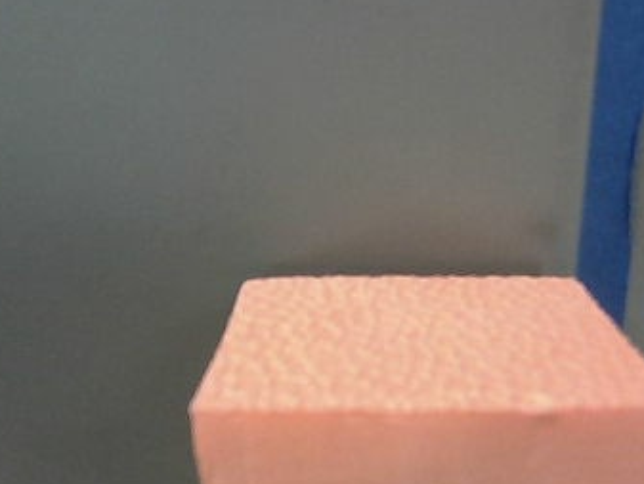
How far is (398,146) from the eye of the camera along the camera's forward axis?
0.161 m

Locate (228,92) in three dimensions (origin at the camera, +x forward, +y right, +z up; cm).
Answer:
(16.1, -1.7, 2.6)

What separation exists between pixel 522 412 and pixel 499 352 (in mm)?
16

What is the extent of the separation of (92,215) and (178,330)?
2.7cm

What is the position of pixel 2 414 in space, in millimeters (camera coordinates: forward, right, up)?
(176, -62, -34)

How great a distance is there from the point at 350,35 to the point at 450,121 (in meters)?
0.023

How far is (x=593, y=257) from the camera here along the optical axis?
6.44 inches

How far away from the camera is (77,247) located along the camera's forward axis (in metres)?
0.168

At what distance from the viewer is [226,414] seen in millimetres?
107

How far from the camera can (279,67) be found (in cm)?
15.9

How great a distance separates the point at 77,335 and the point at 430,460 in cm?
8.8

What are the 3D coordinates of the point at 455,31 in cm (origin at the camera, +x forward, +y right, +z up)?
(15.6, 2.3, 3.6)

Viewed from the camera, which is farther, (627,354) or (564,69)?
(564,69)

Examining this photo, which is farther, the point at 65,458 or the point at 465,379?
the point at 65,458

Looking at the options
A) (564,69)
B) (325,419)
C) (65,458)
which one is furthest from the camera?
(65,458)

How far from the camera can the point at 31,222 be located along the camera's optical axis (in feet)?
0.550

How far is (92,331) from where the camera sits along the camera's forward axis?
0.171 metres

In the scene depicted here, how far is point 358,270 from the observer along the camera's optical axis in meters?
0.167

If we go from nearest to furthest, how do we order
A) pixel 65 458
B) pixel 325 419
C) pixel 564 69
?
pixel 325 419
pixel 564 69
pixel 65 458

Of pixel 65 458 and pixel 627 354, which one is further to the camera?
pixel 65 458

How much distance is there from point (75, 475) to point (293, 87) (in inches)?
3.46

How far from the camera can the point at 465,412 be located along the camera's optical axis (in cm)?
10.5

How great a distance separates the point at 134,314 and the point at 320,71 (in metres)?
0.057
